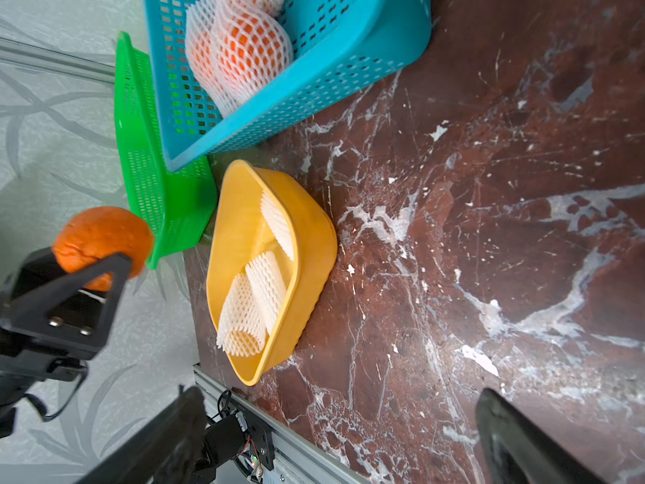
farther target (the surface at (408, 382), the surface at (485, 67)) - The surface at (408, 382).
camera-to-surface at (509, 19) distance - 15.7 centimetres.
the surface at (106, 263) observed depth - 23.4 centimetres.
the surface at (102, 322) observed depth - 24.3 centimetres.
